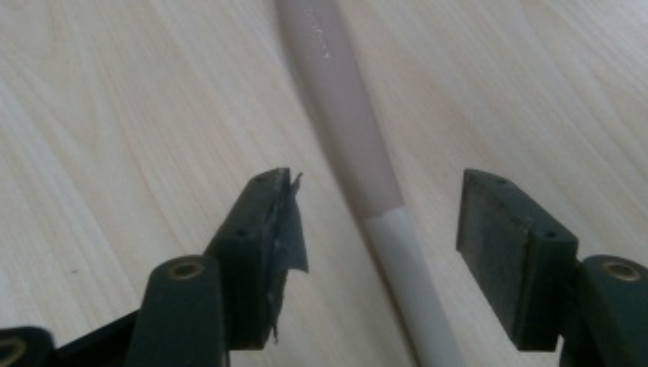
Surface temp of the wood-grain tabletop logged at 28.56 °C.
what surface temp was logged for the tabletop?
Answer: The tabletop was logged at 28.56 °C.
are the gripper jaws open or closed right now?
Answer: Open
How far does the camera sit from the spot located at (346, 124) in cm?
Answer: 15.9 cm
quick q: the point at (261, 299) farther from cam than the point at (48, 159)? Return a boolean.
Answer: false
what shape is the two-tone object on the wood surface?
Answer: It's long and narrow, like a rod or handle.
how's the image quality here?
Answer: Soft and slightly blurry
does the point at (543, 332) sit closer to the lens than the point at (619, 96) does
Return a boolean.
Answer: true
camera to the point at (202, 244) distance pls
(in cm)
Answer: 14.8 cm
